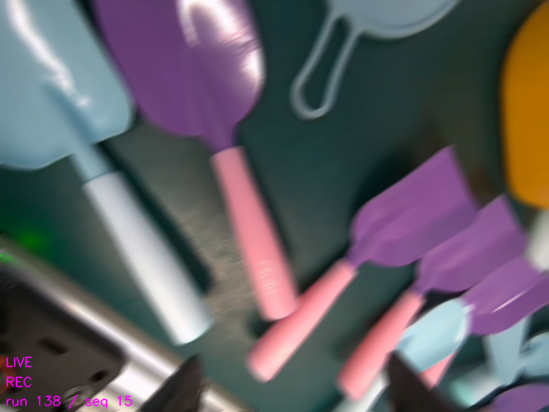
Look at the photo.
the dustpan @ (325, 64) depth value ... 14.4 cm
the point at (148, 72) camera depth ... 12.9 cm
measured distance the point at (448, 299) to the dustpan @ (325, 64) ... 22.5 cm
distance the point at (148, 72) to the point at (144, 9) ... 2.5 cm
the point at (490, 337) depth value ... 22.9 cm
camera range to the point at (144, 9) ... 12.1 cm
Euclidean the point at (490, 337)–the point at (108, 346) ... 35.5 cm
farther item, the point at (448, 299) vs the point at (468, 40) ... The point at (448, 299)
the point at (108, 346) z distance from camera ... 17.4 cm
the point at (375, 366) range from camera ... 18.9 cm
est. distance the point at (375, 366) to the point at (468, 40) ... 23.7 cm
